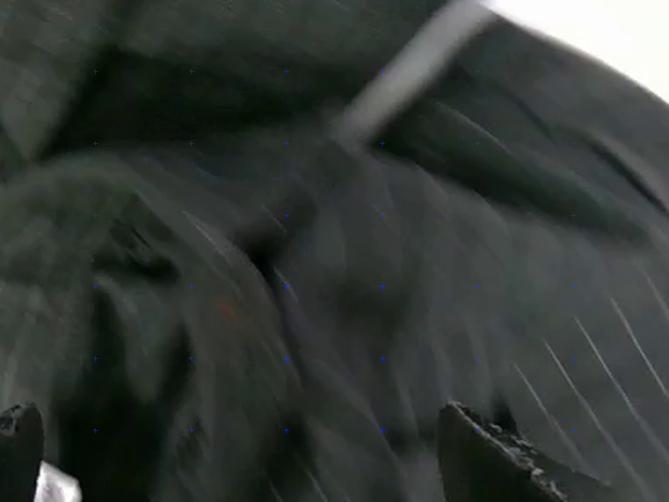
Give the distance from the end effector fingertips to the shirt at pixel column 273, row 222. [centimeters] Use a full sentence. The gap between the jaw tips and the shirt at pixel column 273, row 222 is about 5.6 centimeters.
